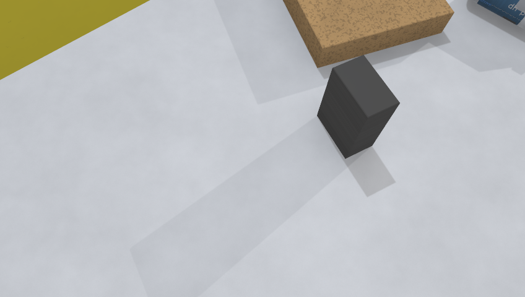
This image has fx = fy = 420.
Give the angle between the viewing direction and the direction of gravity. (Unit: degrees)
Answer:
25
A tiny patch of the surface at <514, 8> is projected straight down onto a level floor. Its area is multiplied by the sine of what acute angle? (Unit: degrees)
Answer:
12
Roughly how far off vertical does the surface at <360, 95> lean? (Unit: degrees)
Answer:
90
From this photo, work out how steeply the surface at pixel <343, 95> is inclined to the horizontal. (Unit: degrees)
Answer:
90
